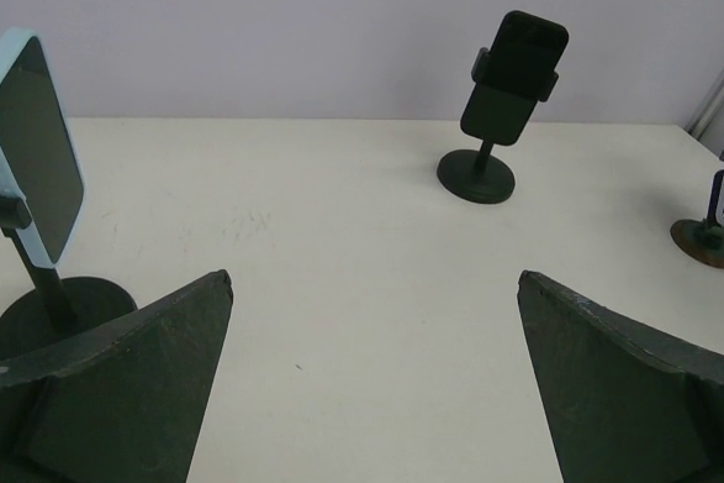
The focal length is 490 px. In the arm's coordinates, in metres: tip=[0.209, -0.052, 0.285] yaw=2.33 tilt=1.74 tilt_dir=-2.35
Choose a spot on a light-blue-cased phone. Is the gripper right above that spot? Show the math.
Light-blue-cased phone: at (31, 146)
Going straight down, the gripper lands: below the picture
Gap right in the picture ≈ -0.193 m
Gap up in the picture ≈ 0.138 m
Picture right, in the arm's axes = (cos(yaw), sin(yaw)) = (cos(2.33), sin(2.33)) = (-0.688, 0.725)
Picture up, in the arm's axes = (-sin(yaw), cos(yaw)) = (-0.725, -0.688)
Move = gap right × picture right + gap up × picture up = -0.193 × (-0.688, 0.725) + 0.138 × (-0.725, -0.688) = (0.033, -0.235) m
New position = tip + move = (0.209, -0.052) + (0.033, -0.235) = (0.242, -0.287) m
Distance to move = √(0.033² + (-0.235)²) = 0.237 m
Lined up (within 0.02 m)? 0.237 ≥ 0.02, so no
